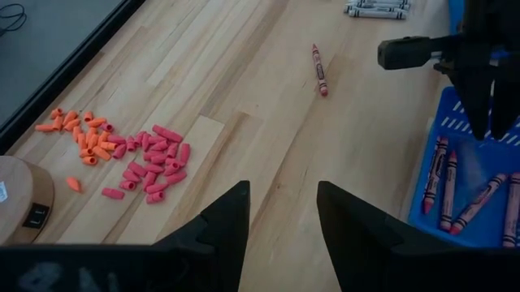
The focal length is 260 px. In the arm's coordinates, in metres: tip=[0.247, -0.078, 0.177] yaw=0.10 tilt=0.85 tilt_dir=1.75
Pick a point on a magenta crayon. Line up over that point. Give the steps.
Magenta crayon: at (472, 209)
Where the gripper would land: (288, 251)
Error right in the picture ≈ 0.183 m
Error up in the picture ≈ 0.034 m
Picture right, in the arm's axes = (cos(yaw), sin(yaw)) = (cos(0.10), sin(0.10)) = (0.995, 0.100)
Picture up, in the arm's axes = (-sin(yaw), cos(yaw)) = (-0.100, 0.995)
Move = error right · picture right + error up · picture up = 0.183 · (0.995, 0.100) + 0.034 · (-0.100, 0.995) = (0.179, 0.052) m
New position = tip + move = (0.247, -0.078) + (0.179, 0.052) = (0.426, -0.026) m
Length of the move = √(0.179² + 0.052²) = 0.186 m
Already lined up (within 0.02 m)? 0.186 ≥ 0.02, so no
